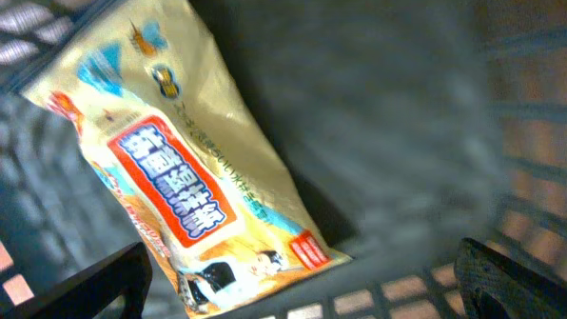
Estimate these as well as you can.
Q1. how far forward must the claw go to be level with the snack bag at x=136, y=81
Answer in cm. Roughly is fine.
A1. 10

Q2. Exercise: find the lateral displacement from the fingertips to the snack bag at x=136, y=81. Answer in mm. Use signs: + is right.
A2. -94

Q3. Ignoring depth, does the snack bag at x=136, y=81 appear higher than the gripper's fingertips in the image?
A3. yes

